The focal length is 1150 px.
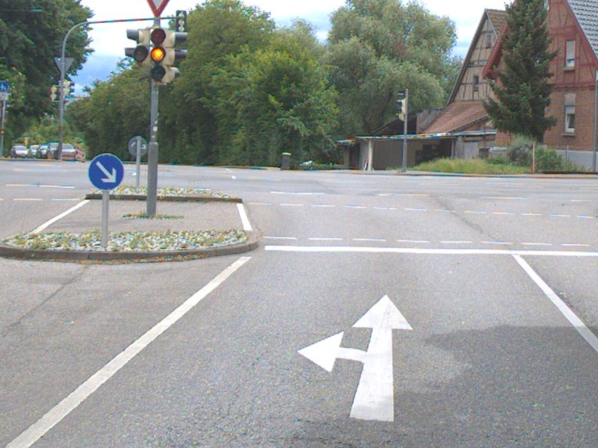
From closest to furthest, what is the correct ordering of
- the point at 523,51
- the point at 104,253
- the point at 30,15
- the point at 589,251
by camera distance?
1. the point at 104,253
2. the point at 589,251
3. the point at 523,51
4. the point at 30,15

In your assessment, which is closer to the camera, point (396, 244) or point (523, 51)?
point (396, 244)

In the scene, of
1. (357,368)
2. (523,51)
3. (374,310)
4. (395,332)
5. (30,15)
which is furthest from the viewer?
(30,15)

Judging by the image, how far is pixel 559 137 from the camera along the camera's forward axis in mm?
55290

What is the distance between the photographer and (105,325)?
910cm

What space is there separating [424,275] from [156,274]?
117 inches

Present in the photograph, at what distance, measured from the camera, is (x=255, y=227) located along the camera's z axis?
17.8m

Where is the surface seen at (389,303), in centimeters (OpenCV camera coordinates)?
(84, 70, 1063)

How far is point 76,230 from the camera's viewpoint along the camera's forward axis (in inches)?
678

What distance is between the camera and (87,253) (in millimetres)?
13285

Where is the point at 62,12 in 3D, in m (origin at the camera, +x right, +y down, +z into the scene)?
(-13.75, -11.80, 67.95)

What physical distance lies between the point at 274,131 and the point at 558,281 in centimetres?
5626

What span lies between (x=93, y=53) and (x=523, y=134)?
37.1m

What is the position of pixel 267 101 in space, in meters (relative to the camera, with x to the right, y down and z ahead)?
(-1.87, -6.98, 68.43)

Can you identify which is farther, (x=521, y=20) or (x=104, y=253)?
(x=521, y=20)

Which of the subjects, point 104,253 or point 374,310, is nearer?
point 374,310

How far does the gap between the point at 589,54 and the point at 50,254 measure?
43148mm

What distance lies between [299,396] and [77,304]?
3.86m

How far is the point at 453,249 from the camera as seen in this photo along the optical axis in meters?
15.8

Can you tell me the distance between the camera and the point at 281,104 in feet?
219

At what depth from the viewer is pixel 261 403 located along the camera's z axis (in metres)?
6.70

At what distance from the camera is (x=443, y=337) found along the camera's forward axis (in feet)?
29.2

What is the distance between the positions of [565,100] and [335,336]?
48.0m
